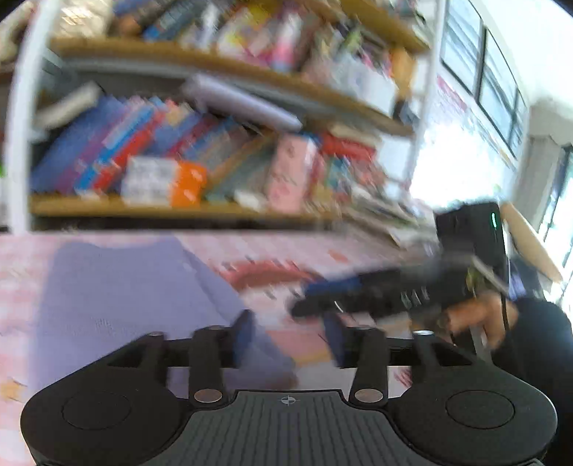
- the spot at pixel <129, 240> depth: 0.40 metres.
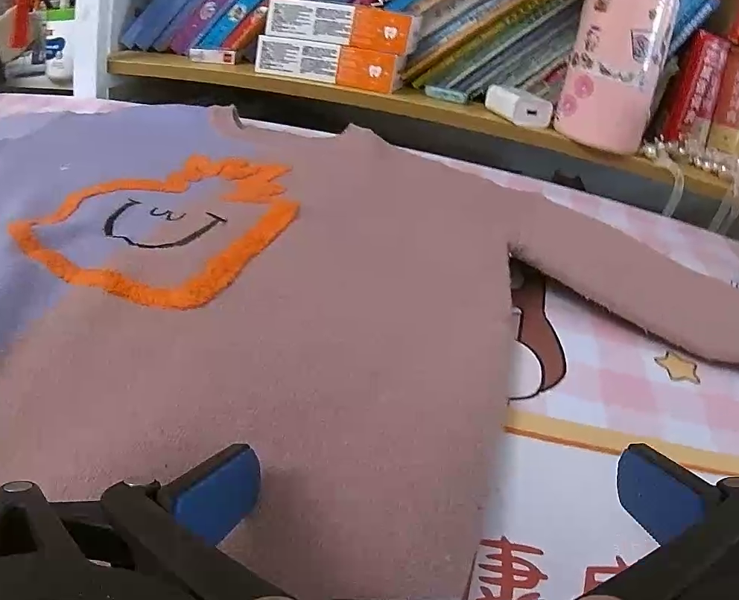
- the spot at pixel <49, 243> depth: 0.25 metres.
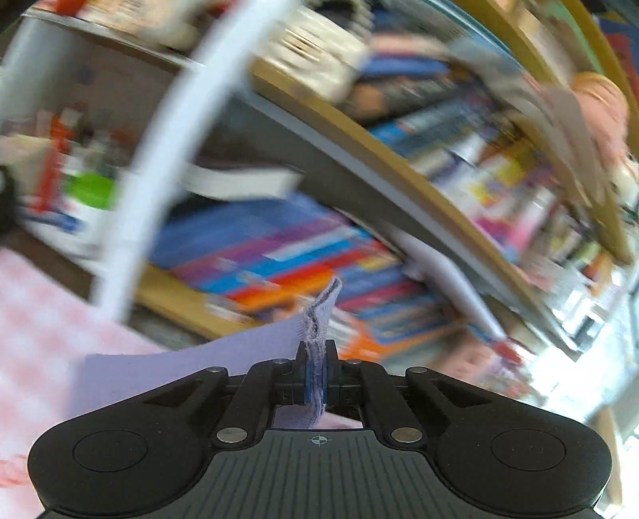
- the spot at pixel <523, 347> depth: 0.58 metres.
